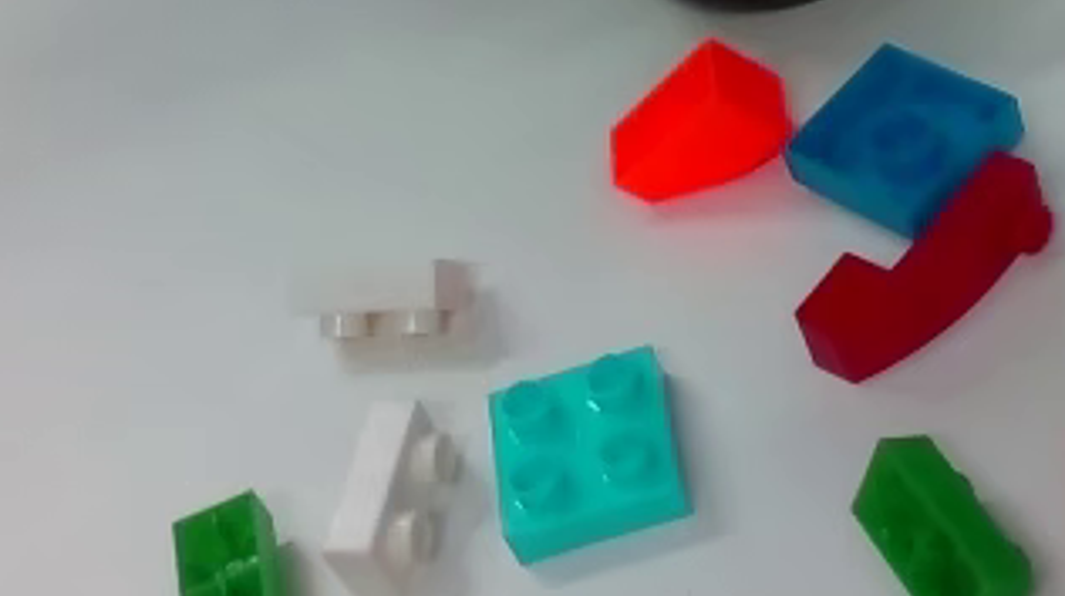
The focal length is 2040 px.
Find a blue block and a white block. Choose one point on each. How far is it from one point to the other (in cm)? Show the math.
Blue block: pixel (588, 469), depth ≈ 35.2 cm
White block: pixel (385, 523), depth ≈ 35.2 cm
Gap in the image plane ≈ 3.6 cm
Depth gap = 35.2 − 35.2 = 0.0 cm
Straight-line distance = √(gap in the image plane² + depth gap²) = √(3.6² + 0.0²) = 3.6 cm
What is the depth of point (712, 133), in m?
0.392
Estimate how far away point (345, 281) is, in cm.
40.4
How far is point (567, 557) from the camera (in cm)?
35.3
